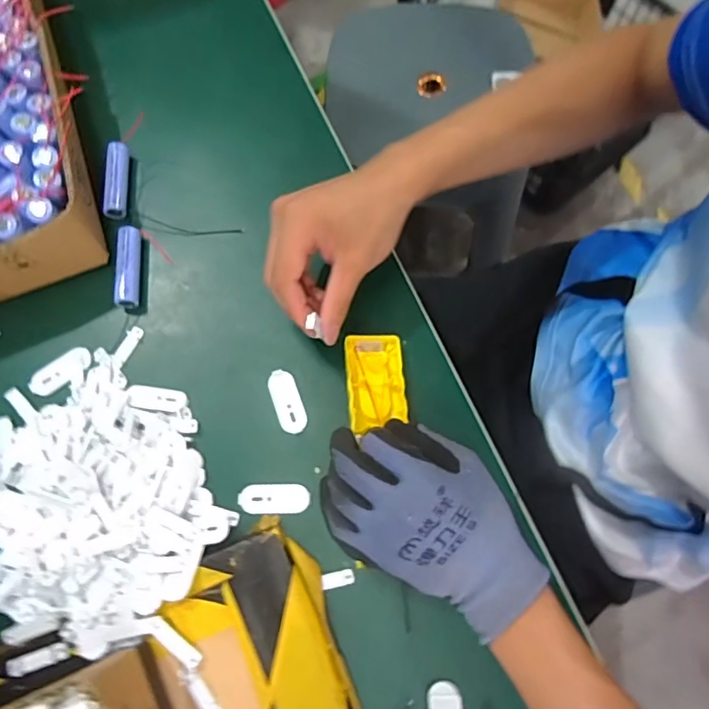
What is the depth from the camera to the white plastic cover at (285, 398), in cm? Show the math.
Edge pixels: (276, 369), (298, 434)
Physical span across the view: about 5.2 cm
Span in pixels = sqrt((298 - 276)^2 + (434 - 369)^2) = 69 px
Focal length: about 520 px
Depth = focal length * physical span / span in pixels = 520 * 5.2 / 69 = 39.2 cm
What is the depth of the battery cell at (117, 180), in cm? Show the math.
Edge pixels: (119, 141), (114, 219)
Physical span across the view: about 6.8 cm
Span in pixels = sqrt((119 - 114)^2 + (219 - 141)^2) = 78 px
Depth = focal length * physical span / span in pixels = 520 * 6.8 / 78 = 45.3 cm
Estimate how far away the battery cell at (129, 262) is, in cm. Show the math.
Edge pixels: (129, 225), (126, 309)
Physical span across the view: about 6.9 cm
Span in pixels = sqrt((129 - 126)^2 + (309 - 225)^2) = 84 px
Depth = focal length * physical span / span in pixels = 520 * 6.9 / 84 = 42.7 cm
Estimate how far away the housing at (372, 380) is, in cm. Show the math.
Edge pixels: (350, 334), (361, 436)
Physical span across the view: about 7.7 cm
Span in pixels = sqrt((361 - 350)^2 + (436 - 334)^2) = 103 px
Depth = focal length * physical span / span in pixels = 520 * 7.7 / 103 = 38.9 cm
